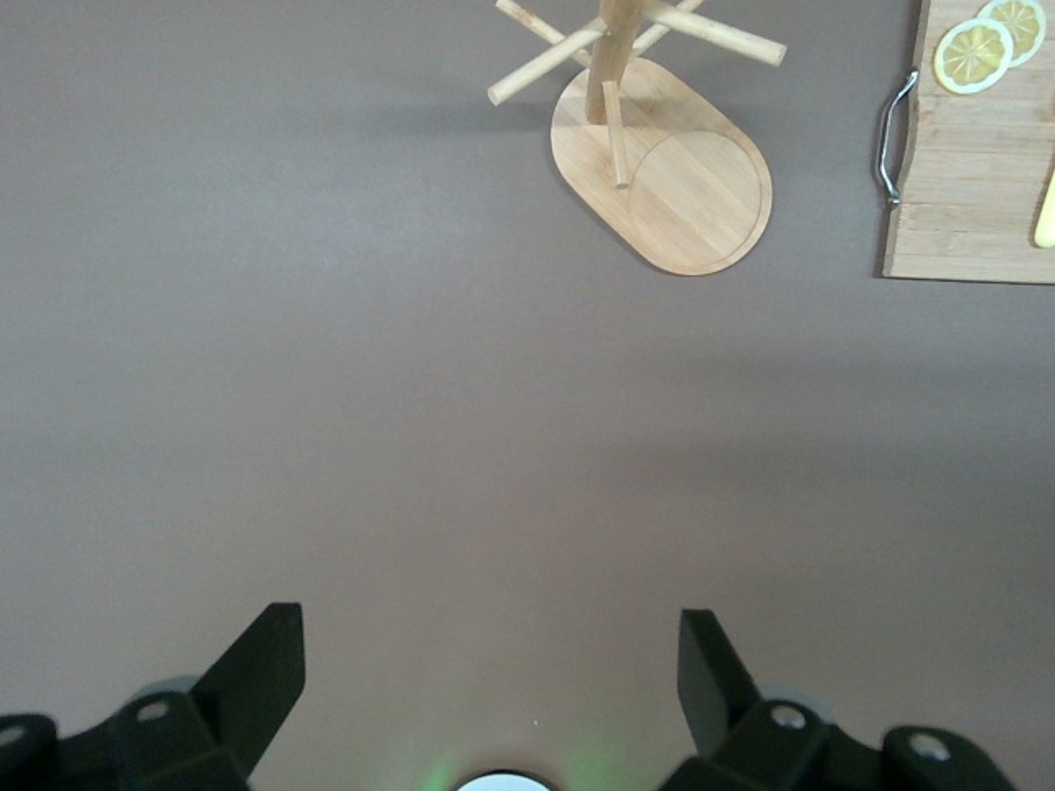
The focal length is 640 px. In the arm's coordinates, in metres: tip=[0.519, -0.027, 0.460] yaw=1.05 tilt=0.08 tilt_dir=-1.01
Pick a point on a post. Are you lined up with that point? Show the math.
Post: pixel (610, 58)
Going straight down, the gripper lands at: (539, 391)
Gap right in the image ≈ 0.055 m
Gap up in the image ≈ 0.237 m
Image right, in the arm's axes = (cos(yaw), sin(yaw)) = (cos(1.05), sin(1.05)) = (0.498, 0.867)
Image up, in the arm's axes = (-sin(yaw), cos(yaw)) = (-0.867, 0.498)
Move = gap right · image right + gap up · image up = 0.055 · (0.498, 0.867) + 0.237 · (-0.867, 0.498) = (-0.178, 0.166) m
Goal = tip + move = (0.519, -0.027) + (-0.178, 0.166) = (0.341, 0.139) m
Length of the move = √((-0.178)² + 0.166²) = 0.243 m
Lined up (within 0.02 m)? 0.243 ≥ 0.02, so no
